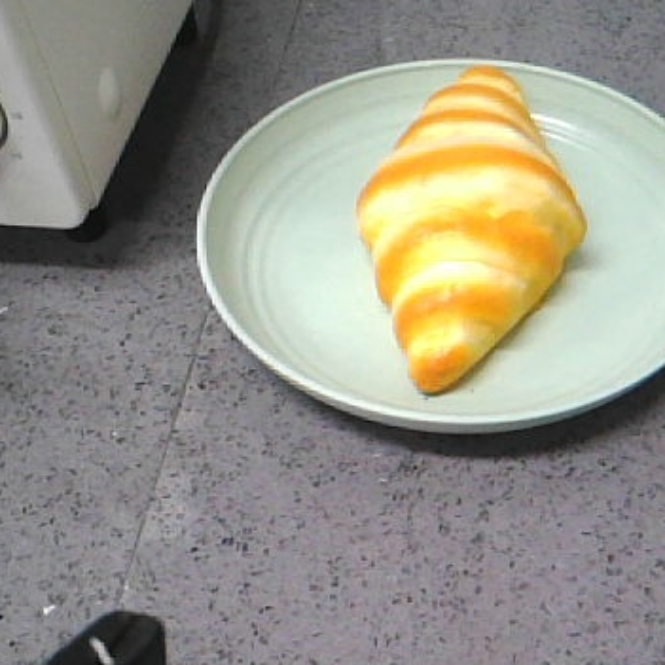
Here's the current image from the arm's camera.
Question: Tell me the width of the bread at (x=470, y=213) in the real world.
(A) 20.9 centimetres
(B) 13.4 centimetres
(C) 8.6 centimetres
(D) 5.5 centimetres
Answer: C

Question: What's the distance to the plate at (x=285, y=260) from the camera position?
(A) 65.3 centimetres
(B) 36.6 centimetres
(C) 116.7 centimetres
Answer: B

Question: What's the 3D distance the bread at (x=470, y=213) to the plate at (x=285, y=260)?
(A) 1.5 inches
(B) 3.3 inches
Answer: B

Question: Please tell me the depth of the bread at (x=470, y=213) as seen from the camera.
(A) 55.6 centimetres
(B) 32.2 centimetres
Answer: B

